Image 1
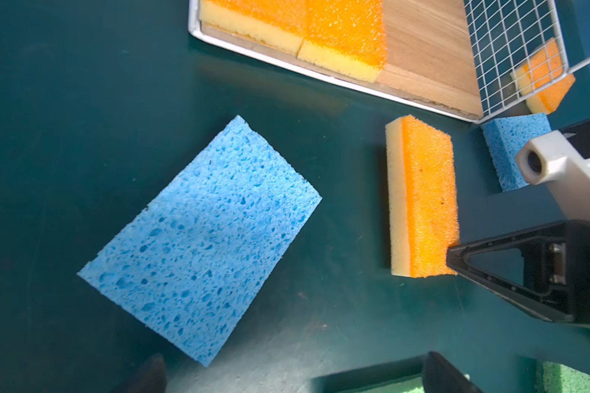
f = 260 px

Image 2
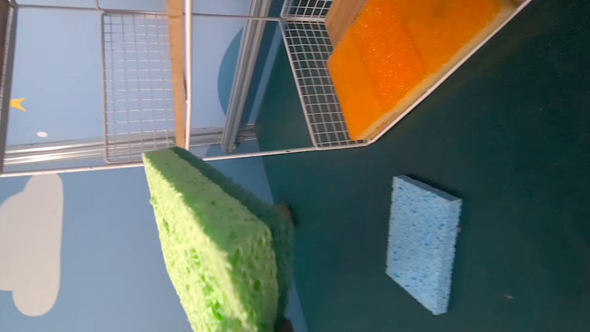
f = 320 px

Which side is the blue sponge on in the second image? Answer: right
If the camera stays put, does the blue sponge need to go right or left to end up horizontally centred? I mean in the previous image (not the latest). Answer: right
